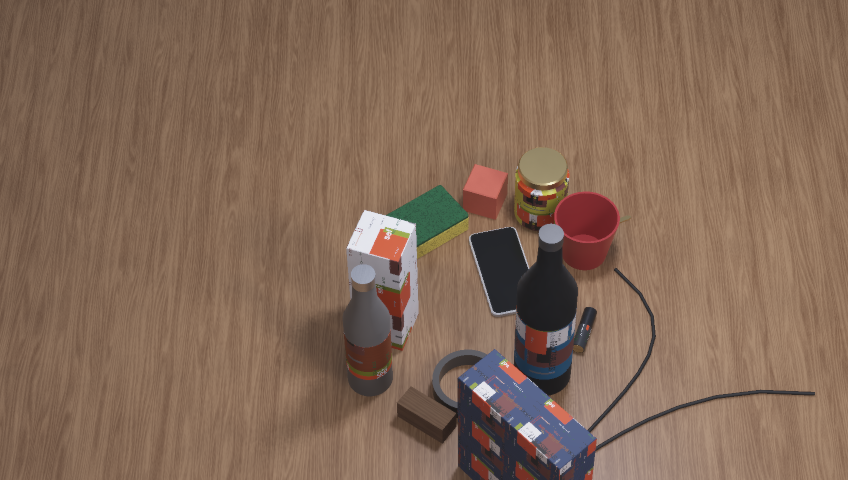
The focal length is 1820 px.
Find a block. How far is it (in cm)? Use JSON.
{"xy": [485, 191], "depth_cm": 254.0}
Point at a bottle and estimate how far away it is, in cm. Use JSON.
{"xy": [546, 316], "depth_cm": 224.8}
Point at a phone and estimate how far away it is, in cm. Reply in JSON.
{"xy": [499, 267], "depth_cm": 251.2}
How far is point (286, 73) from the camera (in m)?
2.748
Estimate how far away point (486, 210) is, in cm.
256.2
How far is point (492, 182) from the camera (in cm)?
255.0
